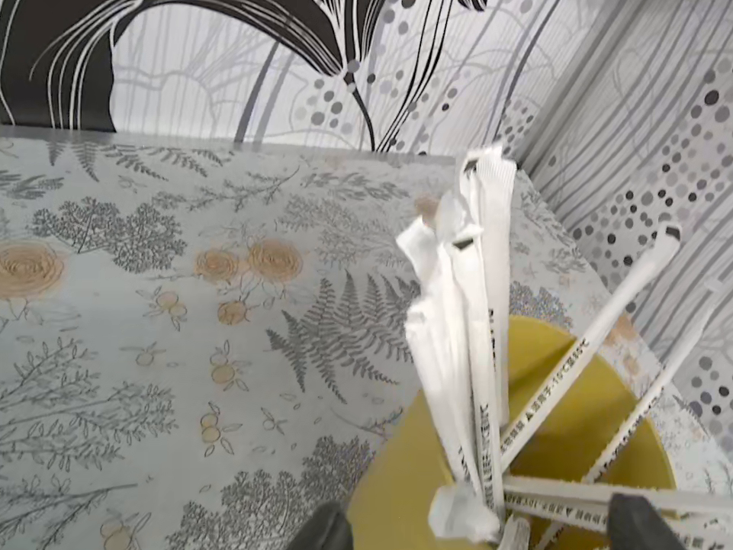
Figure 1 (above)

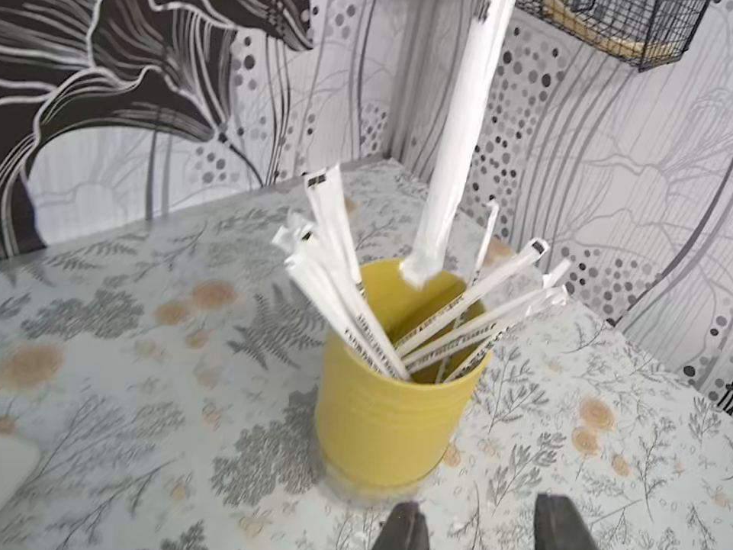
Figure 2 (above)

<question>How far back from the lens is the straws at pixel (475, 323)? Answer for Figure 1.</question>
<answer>It's 6.0 inches away.</answer>
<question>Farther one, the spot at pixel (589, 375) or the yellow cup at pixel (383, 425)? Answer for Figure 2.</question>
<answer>The farther one is the spot at pixel (589, 375).</answer>
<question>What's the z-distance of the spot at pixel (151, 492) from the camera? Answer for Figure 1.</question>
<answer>Around 11.8 inches.</answer>
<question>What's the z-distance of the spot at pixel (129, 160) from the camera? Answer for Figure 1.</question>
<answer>It's about 16.9 inches away.</answer>
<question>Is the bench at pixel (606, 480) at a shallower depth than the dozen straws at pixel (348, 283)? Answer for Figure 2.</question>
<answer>no</answer>
